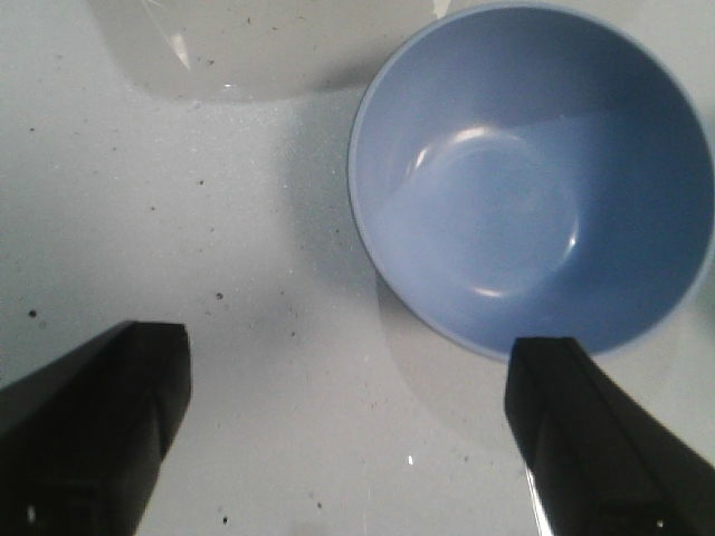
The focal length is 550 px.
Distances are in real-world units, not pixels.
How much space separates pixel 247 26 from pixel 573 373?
0.23 metres

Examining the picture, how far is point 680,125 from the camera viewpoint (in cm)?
20.8

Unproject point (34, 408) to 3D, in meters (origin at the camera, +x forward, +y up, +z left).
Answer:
(0.079, -0.024, 0.047)

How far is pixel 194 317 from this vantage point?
236mm

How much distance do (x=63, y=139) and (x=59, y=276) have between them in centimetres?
6.3

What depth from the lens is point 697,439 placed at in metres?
0.23

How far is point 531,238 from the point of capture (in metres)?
0.25

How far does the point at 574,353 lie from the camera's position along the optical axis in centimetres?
10.0

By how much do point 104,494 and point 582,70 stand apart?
22.4cm

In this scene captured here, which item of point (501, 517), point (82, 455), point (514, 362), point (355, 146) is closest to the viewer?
point (82, 455)

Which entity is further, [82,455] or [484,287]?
[484,287]

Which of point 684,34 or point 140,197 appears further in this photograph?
point 684,34

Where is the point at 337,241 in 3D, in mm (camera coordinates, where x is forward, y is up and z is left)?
(246, 1, 9)

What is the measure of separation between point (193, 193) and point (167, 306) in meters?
0.05

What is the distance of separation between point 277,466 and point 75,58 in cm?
20.7

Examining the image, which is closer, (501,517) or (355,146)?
(355,146)

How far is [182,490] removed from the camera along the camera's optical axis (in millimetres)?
222

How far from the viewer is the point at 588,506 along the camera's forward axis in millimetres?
72

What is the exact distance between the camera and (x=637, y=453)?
0.248 feet

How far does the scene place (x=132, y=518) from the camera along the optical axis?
0.08 metres

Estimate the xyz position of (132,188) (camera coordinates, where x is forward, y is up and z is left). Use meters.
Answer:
(0.247, 0.025, 0.101)

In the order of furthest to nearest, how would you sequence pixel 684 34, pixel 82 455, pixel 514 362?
pixel 684 34 > pixel 514 362 > pixel 82 455
